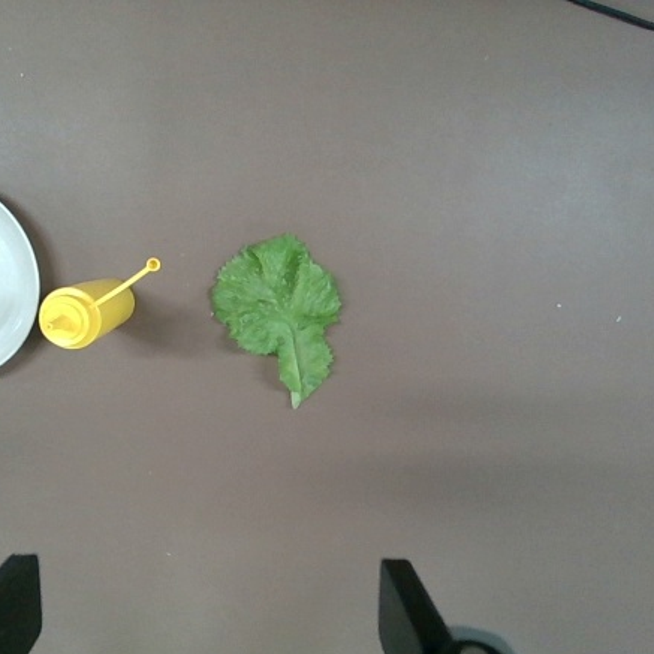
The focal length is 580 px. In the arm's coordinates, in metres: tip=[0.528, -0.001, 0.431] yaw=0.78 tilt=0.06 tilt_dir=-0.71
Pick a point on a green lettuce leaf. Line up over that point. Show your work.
Green lettuce leaf: at (280, 306)
Going straight down, the gripper lands at: (236, 345)
Gap right in the image ≈ 0.044 m
Gap up in the image ≈ 0.041 m
Image right, in the arm's axes = (cos(yaw), sin(yaw)) = (cos(0.78), sin(0.78)) = (0.711, 0.703)
Image up, in the arm's axes = (-sin(yaw), cos(yaw)) = (-0.703, 0.711)
Move = gap right × image right + gap up × image up = 0.044 × (0.711, 0.703) + 0.041 × (-0.703, 0.711) = (0.002, 0.060) m
Goal = tip + move = (0.528, -0.001) + (0.002, 0.060) = (0.530, 0.059) m
Distance to move = √(0.002² + 0.060²) = 0.060 m
Lined up before the move (within 0.02 m)? 0.060 ≥ 0.02, so no
